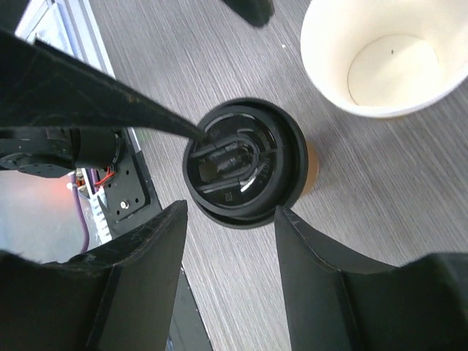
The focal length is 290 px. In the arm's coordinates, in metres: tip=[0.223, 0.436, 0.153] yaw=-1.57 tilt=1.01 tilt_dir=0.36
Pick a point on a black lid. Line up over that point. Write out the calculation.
Black lid: pixel (246, 170)
Where the gripper would land: (251, 206)
Error right in the image ≈ -0.005 m
Error up in the image ≈ 0.022 m
Image right, in the arm's axes = (cos(yaw), sin(yaw)) = (cos(-1.57), sin(-1.57)) = (0.001, -1.000)
Image up, in the arm's axes = (-sin(yaw), cos(yaw)) = (1.000, 0.001)
Move = error right * image right + error up * image up = -0.005 * (0.001, -1.000) + 0.022 * (1.000, 0.001) = (0.022, 0.005) m
Target = tip + move = (0.223, 0.436) + (0.022, 0.005) = (0.245, 0.441) m
Length of the move = sqrt(0.022^2 + 0.005^2) = 0.023 m
Already lined up (within 0.02 m)? 0.023 >= 0.02, so no
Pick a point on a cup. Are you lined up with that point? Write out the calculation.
Cup: pixel (384, 58)
Where the gripper would land: (251, 206)
Error right in the image ≈ 0.070 m
Error up in the image ≈ 0.111 m
Image right, in the arm's axes = (cos(yaw), sin(yaw)) = (cos(-1.57), sin(-1.57)) = (0.001, -1.000)
Image up, in the arm's axes = (-sin(yaw), cos(yaw)) = (1.000, 0.001)
Move = error right * image right + error up * image up = 0.070 * (0.001, -1.000) + 0.111 * (1.000, 0.001) = (0.111, -0.070) m
Target = tip + move = (0.223, 0.436) + (0.111, -0.070) = (0.334, 0.366) m
Length of the move = sqrt(0.111^2 + (-0.070)^2) = 0.131 m
Lined up (within 0.02 m)? 0.131 >= 0.02, so no
